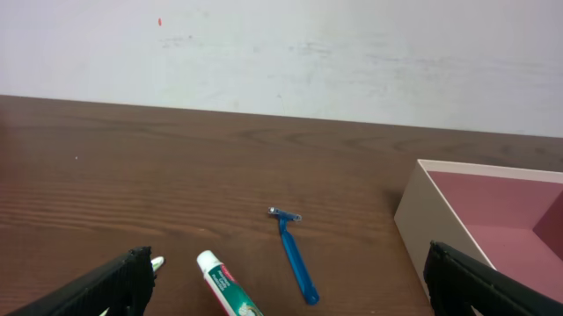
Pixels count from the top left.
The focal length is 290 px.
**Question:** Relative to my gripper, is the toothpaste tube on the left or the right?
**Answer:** left

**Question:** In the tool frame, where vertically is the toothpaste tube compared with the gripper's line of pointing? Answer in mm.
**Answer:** down 138

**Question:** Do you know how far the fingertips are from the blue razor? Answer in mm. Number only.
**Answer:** 258

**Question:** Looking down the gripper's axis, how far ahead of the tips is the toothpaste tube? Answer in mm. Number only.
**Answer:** 88

